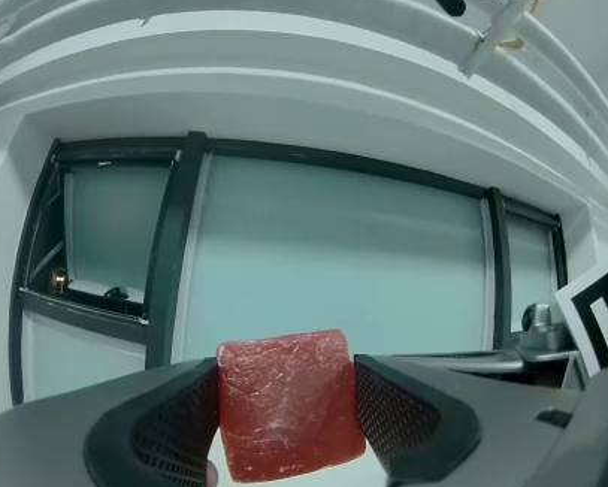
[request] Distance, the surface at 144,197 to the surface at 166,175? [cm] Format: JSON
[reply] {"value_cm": 16.3}
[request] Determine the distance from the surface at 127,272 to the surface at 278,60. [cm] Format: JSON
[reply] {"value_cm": 121.8}
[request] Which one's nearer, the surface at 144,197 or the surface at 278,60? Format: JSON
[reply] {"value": "surface at 278,60"}
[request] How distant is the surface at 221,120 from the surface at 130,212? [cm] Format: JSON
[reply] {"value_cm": 65.1}
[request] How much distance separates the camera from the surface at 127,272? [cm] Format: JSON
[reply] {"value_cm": 96.5}
